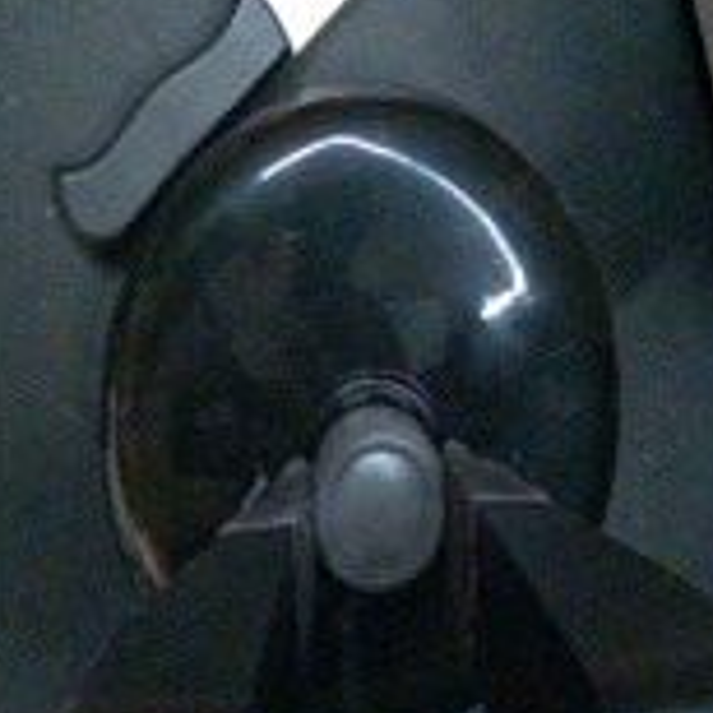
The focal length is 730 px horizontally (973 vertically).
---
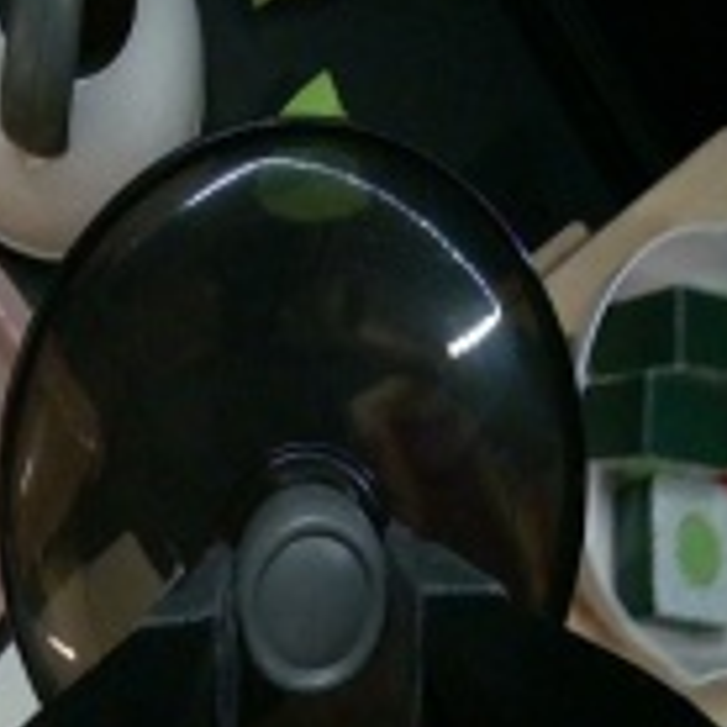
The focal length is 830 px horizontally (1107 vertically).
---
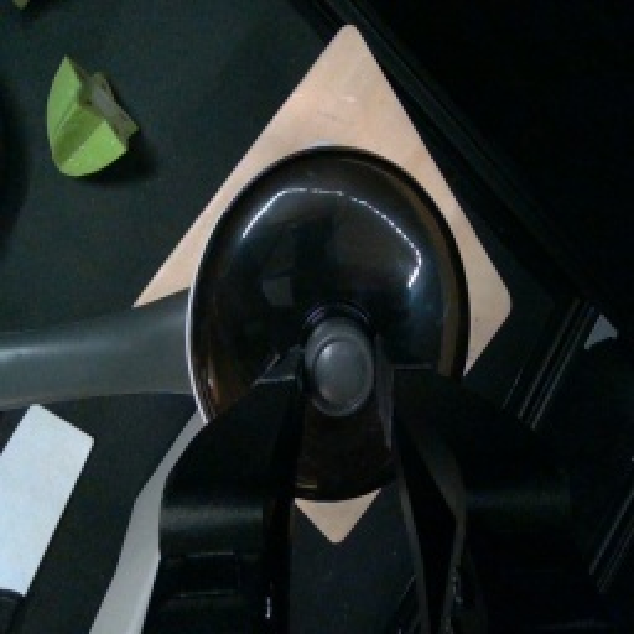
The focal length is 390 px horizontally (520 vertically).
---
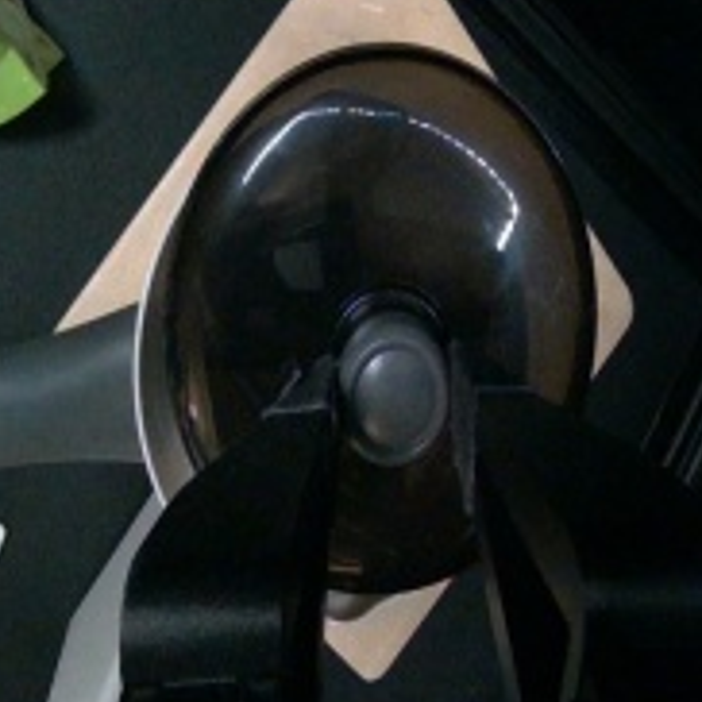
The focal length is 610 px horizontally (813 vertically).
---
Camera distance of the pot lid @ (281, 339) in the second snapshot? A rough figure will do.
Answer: About 0.14 meters
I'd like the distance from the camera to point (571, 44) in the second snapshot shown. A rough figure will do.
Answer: About 0.50 meters
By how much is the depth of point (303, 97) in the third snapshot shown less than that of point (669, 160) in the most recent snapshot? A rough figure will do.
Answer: 0.18 meters
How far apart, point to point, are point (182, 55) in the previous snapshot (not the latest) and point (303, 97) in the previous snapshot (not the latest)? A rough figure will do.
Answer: About 0.16 meters
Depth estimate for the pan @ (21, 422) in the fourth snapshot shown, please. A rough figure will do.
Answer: About 0.18 meters
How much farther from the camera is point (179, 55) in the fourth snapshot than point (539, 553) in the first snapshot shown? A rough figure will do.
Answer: 0.22 meters
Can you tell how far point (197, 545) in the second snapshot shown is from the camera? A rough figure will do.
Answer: About 0.14 meters
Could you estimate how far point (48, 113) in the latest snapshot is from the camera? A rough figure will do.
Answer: About 0.31 meters
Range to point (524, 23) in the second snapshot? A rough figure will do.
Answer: About 0.50 meters
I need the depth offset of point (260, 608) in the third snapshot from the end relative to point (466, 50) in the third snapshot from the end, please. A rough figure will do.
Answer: About -0.36 meters
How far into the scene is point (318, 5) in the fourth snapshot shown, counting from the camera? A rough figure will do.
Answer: About 0.20 meters
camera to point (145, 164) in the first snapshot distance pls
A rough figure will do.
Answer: About 0.21 meters
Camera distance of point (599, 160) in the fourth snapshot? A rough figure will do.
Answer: About 0.39 meters
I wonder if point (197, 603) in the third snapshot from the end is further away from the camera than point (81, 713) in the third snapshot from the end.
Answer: Yes
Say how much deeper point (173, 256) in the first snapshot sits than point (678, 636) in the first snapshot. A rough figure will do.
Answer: About 0.06 meters
